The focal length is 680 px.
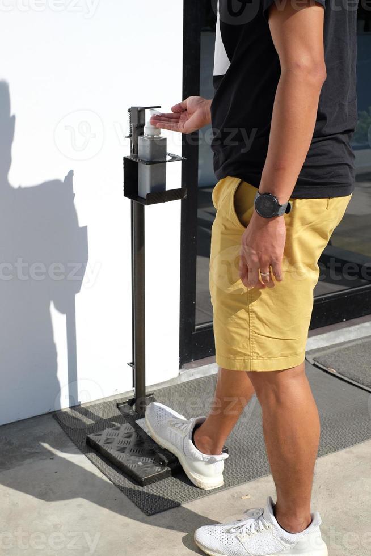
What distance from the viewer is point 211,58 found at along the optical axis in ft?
8.68

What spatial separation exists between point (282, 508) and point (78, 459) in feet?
2.62

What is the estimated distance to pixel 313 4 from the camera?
4.57 ft

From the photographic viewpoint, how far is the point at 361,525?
77.8 inches

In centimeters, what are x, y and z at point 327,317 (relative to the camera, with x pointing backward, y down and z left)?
(-339, 20, -71)

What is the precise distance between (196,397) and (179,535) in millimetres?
807

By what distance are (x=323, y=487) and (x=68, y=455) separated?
852 millimetres

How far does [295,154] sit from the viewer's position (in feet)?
4.85

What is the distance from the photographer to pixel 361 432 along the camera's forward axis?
2473 millimetres

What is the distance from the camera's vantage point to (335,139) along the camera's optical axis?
5.31ft

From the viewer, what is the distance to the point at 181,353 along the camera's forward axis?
2.88m

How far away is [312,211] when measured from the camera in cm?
162

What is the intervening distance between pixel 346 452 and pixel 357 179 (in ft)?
5.20

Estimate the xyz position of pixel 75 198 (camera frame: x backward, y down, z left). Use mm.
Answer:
(-2391, -281, 388)

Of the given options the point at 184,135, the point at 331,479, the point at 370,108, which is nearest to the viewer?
the point at 331,479

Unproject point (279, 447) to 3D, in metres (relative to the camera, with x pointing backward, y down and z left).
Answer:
(-1.72, 0.43, -0.24)

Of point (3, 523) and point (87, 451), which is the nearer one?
point (3, 523)

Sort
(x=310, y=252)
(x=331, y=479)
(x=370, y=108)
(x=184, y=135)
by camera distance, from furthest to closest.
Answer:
(x=370, y=108) > (x=184, y=135) > (x=331, y=479) > (x=310, y=252)

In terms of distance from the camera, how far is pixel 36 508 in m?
2.03

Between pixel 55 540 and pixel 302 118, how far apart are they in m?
1.31

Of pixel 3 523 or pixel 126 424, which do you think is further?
pixel 126 424

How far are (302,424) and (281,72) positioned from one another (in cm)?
85
